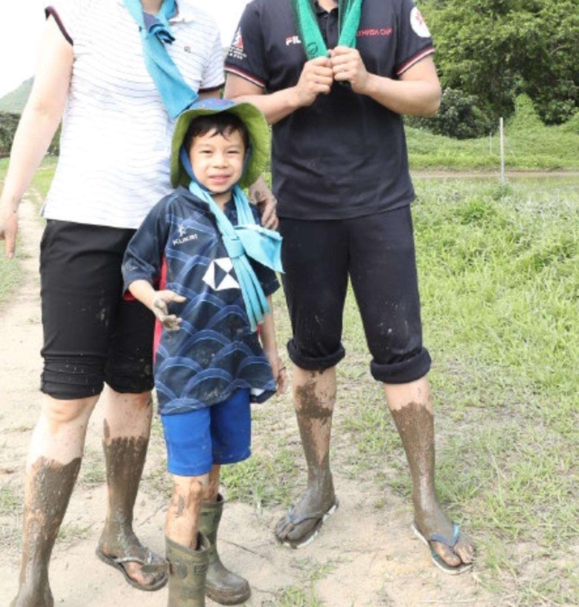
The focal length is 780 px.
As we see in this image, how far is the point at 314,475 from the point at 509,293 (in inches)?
112

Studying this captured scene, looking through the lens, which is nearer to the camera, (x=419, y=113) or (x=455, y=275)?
(x=419, y=113)

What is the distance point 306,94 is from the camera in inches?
90.9

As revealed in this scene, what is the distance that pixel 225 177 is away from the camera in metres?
2.17

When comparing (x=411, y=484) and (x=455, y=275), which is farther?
(x=455, y=275)

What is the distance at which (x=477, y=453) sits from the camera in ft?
10.4

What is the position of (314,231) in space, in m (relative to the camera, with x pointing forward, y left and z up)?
(2.59, -0.08, 0.24)

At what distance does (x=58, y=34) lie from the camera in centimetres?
212

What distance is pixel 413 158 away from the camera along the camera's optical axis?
71.2 ft

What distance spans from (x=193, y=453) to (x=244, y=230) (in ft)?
2.01

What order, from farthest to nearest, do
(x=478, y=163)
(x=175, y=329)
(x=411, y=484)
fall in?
(x=478, y=163) → (x=411, y=484) → (x=175, y=329)

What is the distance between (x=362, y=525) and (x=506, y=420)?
41.1 inches

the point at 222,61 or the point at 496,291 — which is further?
the point at 496,291

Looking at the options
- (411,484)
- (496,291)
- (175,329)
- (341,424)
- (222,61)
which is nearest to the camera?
(175,329)

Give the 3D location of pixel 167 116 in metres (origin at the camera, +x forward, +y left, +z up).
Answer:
(2.23, 0.35, 0.54)

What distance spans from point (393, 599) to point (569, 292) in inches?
126

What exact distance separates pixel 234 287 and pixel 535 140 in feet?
85.8

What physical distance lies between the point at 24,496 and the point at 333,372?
111 cm

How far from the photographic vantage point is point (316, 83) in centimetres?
228

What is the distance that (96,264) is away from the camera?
7.15 feet

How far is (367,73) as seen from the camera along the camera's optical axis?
2.32m

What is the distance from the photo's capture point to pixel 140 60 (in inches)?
84.7

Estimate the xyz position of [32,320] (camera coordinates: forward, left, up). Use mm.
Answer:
(5923, 1923, -127)
